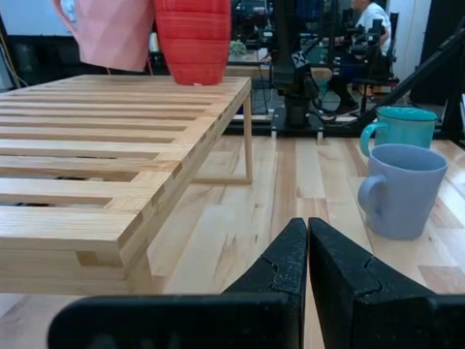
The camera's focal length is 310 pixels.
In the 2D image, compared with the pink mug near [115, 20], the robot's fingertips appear lower.
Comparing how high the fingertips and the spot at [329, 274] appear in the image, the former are higher.
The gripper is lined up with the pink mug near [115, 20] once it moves 21.9 centimetres left and 10.9 centimetres up.
